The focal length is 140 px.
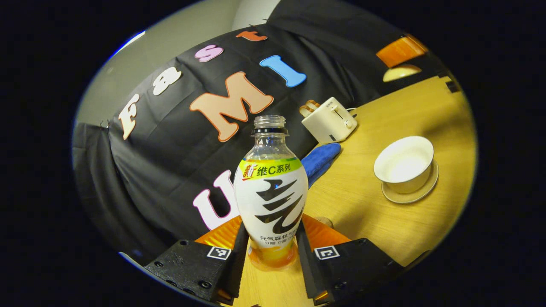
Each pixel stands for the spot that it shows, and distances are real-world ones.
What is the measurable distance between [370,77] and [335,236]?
977 mm

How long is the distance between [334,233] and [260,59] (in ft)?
3.034

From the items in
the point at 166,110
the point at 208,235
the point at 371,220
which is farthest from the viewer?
the point at 166,110

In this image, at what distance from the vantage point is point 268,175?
8.2 cm

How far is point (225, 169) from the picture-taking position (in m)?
0.573

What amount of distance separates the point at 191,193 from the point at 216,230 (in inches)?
21.80

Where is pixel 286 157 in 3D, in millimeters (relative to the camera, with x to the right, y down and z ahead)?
(9, 1, 91)

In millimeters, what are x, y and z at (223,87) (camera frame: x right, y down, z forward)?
(-252, -394, 582)

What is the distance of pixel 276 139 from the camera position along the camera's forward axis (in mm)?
98

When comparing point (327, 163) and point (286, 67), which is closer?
point (327, 163)

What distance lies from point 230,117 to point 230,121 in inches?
0.95

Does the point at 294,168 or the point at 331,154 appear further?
the point at 331,154

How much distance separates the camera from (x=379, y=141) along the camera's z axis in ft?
0.884

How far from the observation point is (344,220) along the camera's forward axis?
17.0 cm

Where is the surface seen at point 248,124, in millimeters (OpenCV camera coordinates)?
(-114, -165, 613)

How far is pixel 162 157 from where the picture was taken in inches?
19.65

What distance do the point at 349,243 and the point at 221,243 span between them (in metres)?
0.090

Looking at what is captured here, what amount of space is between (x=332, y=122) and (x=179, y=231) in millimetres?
877

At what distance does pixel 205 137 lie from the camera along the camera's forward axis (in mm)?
562

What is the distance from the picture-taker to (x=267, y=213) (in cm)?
8.4

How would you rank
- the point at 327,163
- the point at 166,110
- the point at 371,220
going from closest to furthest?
1. the point at 371,220
2. the point at 327,163
3. the point at 166,110

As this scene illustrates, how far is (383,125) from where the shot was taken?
0.309 m

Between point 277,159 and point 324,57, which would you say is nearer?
point 277,159
